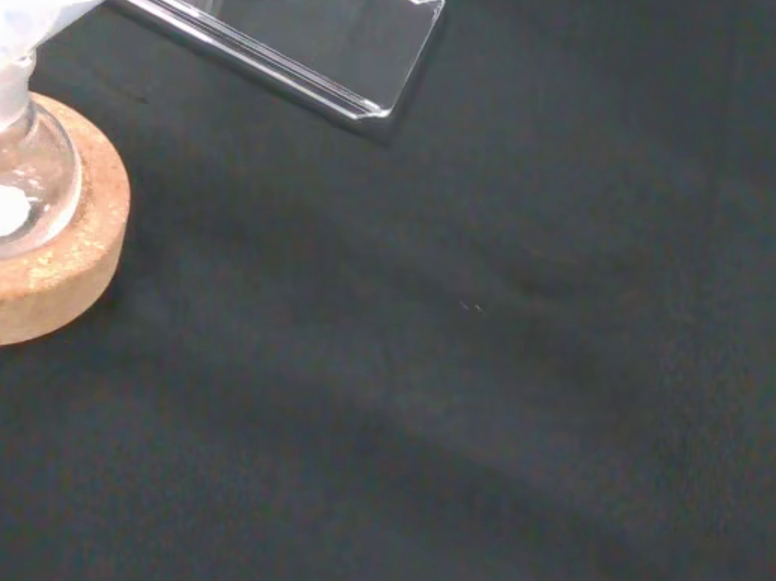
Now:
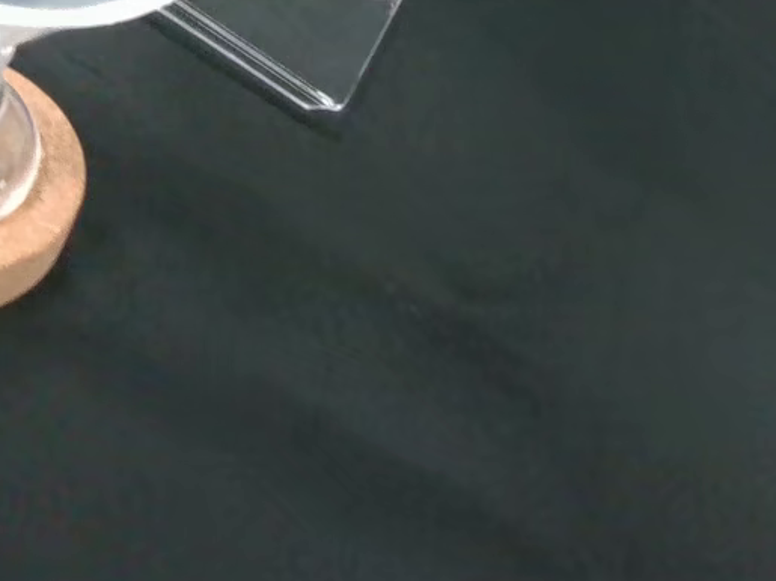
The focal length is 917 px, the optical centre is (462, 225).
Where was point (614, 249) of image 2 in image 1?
[687, 234]
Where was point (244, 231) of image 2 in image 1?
[296, 241]
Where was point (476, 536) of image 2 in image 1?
[558, 536]
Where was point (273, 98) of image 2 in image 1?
[318, 111]
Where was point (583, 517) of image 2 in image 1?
[675, 512]
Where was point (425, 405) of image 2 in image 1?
[494, 404]
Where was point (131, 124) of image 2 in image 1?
[179, 146]
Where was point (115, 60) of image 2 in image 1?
[160, 88]
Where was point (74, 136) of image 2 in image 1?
[117, 158]
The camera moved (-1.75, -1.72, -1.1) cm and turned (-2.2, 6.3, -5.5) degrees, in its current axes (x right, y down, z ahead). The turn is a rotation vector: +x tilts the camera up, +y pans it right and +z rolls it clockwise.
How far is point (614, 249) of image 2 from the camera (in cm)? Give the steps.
Same point in image 1: (687, 234)
Lens distortion: small
Without the rotation = (687, 234) rotated by (2.2, -6.3, 5.5) degrees = (582, 215)
Parallax in y = 215 - 249 = -34 px
Pixels from centre = 215 - 225 = -10 px
Depth = (focal length * move down - pixels from centre * move ahead) / parallax = (917 * (-1.72) - (-10) * (-1.1)) / (-34) = (-1577.24 - 11) / (-34) = -1588.24 / (-34) = 46.7 cm
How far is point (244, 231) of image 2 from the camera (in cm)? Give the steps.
Same point in image 1: (296, 241)
Lens distortion: small
Without the rotation = (296, 241) rotated by (2.2, -6.3, 5.5) degrees = (190, 184)
Parallax in x = 190 - 244 = -54 px
Pixels from centre = 190 - 462 = -272 px
Depth = (focal length * move right - pixels from centre * move ahead) / parallax = (917 * (-1.75) - (-272) * (-1.1)) / (-54) = (-1604.75 - 299.2) / (-54) = -1903.95 / (-54) = 35.3 cm
